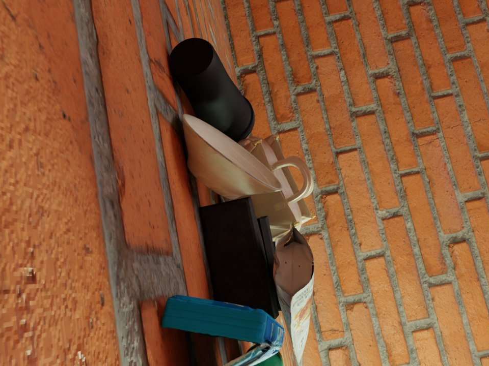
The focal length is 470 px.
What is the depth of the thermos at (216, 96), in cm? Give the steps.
Opposite edges: (179, 42), (242, 140)
True size across the view ≈ 19.7 cm
Size in pixels = √((242 − 179)² + (140 − 42)²) = 117 px
Depth = focal length × true size ÷ size in pixels = 470 × 19.7 ÷ 117 = 79.1 cm
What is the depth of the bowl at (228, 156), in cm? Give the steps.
Opposite edges: (182, 122), (280, 189)
True size across the view ≈ 17.3 cm
Size in pixels = √((280 − 182)² + (189 − 122)²) = 119 px
Depth = focal length × true size ÷ size in pixels = 470 × 17.3 ÷ 119 = 68.3 cm
